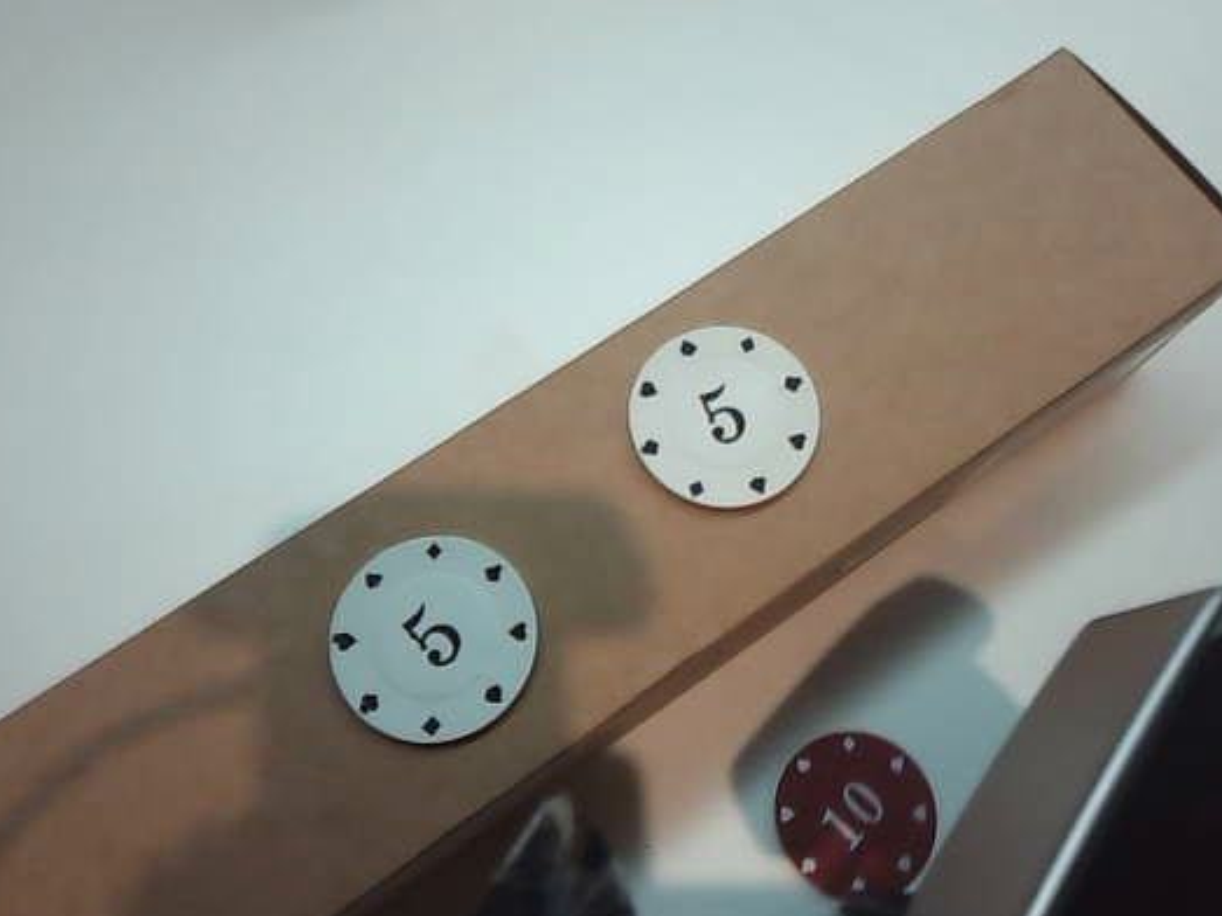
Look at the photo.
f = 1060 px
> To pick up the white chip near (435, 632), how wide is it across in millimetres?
roughly 38 millimetres
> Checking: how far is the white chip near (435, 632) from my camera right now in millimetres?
roughly 199 millimetres
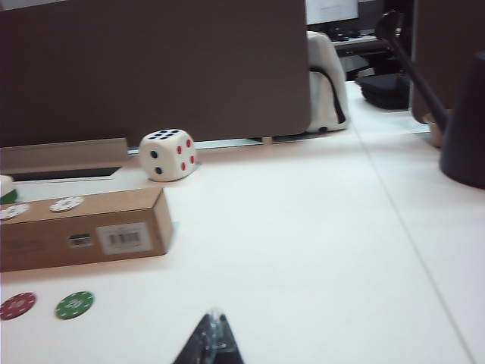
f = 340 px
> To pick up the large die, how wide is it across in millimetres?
roughly 106 millimetres
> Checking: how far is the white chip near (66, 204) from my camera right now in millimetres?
roughly 443 millimetres
